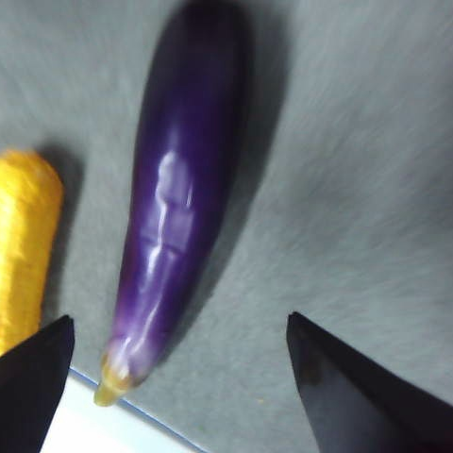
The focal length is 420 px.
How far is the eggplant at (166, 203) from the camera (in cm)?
19.0
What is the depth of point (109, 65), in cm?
22.8
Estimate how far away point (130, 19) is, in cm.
22.3
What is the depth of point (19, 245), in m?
0.214
